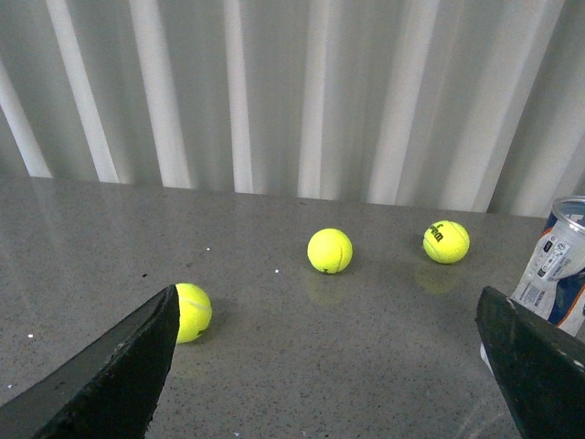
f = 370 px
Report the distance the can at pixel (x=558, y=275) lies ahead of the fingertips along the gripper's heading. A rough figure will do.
18 cm.
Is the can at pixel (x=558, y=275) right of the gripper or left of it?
Right.
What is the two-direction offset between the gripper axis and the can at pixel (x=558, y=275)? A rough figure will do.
Right: 23 cm; down: 13 cm.
